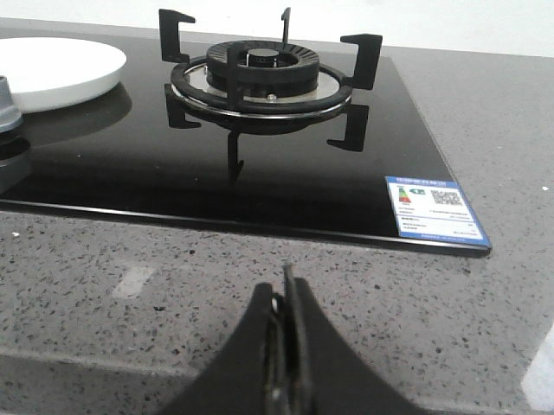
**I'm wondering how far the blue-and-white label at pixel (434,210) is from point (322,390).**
201 millimetres

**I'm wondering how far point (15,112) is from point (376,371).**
282 millimetres

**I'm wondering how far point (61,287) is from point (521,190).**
281 millimetres

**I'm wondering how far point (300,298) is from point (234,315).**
89 millimetres

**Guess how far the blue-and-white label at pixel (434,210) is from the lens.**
247 millimetres

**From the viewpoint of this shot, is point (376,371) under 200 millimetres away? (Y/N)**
Y

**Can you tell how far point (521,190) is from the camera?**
288 millimetres

